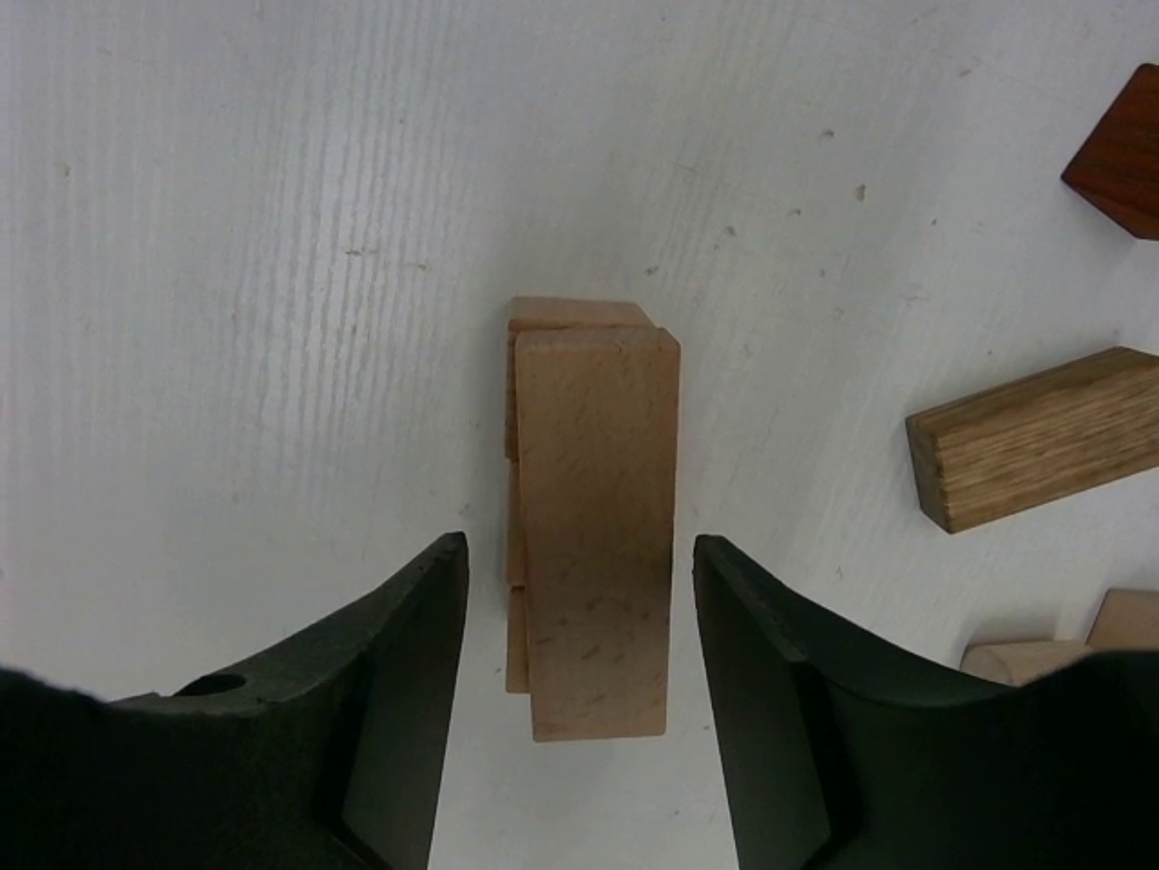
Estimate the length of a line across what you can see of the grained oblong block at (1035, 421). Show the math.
Real size ≈ 3.2 cm
Opposite edges: (1021, 378), (1061, 496)
Apparent size = √((1061 − 1021)² + (496 − 378)²) = 125 px
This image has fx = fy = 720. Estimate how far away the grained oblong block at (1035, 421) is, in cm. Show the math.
Depth = focal length × real size ÷ apparent size = 720 × 3.2 ÷ 125 = 18.4 cm
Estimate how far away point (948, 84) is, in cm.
15.8
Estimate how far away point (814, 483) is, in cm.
18.9
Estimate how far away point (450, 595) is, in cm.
12.3
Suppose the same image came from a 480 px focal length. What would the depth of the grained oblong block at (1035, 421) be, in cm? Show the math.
Depth = focal length × real size ÷ apparent size = 480 × 3.2 ÷ 125 = 12.3 cm
